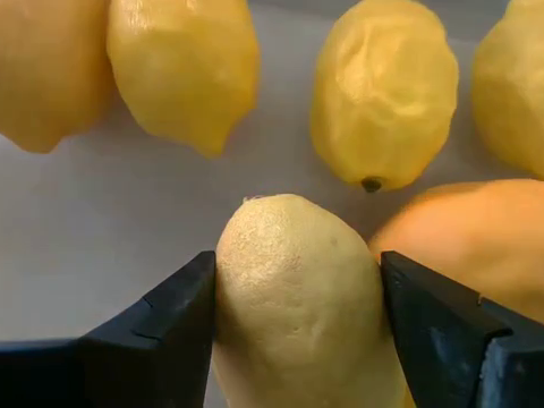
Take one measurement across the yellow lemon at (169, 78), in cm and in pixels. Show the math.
Actual size ~ 4.5 cm
Edge pixels: (116, 78), (257, 78)
Size in pixels = 257 - 116 = 141 px
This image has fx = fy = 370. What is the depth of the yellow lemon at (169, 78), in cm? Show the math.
Distance = focal length * actual size / size in pixels = 370 * 4.5 / 141 = 11.8 cm
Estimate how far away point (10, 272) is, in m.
0.147
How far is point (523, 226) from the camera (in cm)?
10.6
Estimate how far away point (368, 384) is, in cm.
9.5
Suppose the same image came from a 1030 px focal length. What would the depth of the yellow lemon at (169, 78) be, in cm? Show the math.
Distance = focal length * actual size / size in pixels = 1030 * 4.5 / 141 = 32.9 cm
